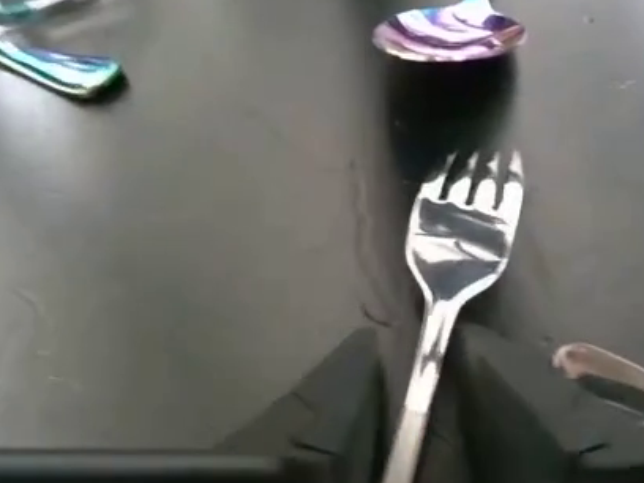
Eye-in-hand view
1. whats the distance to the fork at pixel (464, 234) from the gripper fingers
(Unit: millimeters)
27 millimeters.
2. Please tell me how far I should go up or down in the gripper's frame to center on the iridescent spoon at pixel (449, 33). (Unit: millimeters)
Up: 64 millimeters.
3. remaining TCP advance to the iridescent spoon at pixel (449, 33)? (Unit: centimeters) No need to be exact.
4 centimeters.
